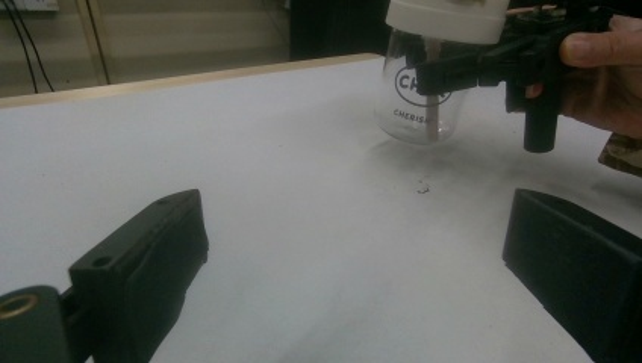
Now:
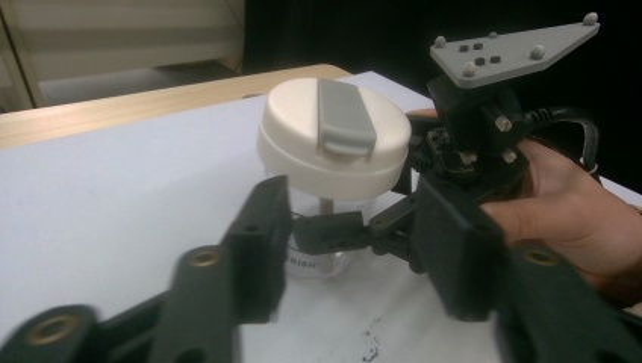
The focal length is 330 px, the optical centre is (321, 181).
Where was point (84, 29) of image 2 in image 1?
[158, 54]
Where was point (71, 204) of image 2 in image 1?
[201, 116]
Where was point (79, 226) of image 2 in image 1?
[209, 126]
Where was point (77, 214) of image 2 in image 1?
[206, 120]
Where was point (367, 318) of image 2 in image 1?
[419, 176]
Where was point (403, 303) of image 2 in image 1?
[447, 171]
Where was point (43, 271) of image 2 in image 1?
[194, 143]
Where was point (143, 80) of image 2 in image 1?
hidden
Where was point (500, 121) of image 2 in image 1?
out of view
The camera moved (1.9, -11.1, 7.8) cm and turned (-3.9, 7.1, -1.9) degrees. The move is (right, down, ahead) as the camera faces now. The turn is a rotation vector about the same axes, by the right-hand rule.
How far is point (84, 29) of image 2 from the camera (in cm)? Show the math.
Same point in image 1: (158, 54)
Lens distortion: small
Corrected for the turn = (158, 54) rotated by (3.9, -7.1, 1.9) degrees = (103, 10)
Parallax in x = 103 - 84 = 19 px
Pixels from centre = 103 - 321 = -218 px
Depth = (focal length · move right - pixels from centre · move ahead) / parallax = (330 · 1.9 - (-218) · 7.8) / 19 = (627 - (-1700.4)) / 19 = 2327.4 / 19 = 122.5 cm
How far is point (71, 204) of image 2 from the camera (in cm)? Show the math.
Same point in image 1: (201, 116)
Lens distortion: small
Corrected for the turn = (201, 116) rotated by (3.9, -7.1, 1.9) degrees = (153, 83)
Parallax in y = 83 - 204 = -121 px
Pixels from centre = 83 - 181 = -98 px
Depth = (focal length · move down - pixels from centre · move ahead) / parallax = (330 · (-11.1) - (-98) · 7.8) / (-121) = (-3663 - (-764.4)) / (-121) = -2898.6 / (-121) = 24.0 cm
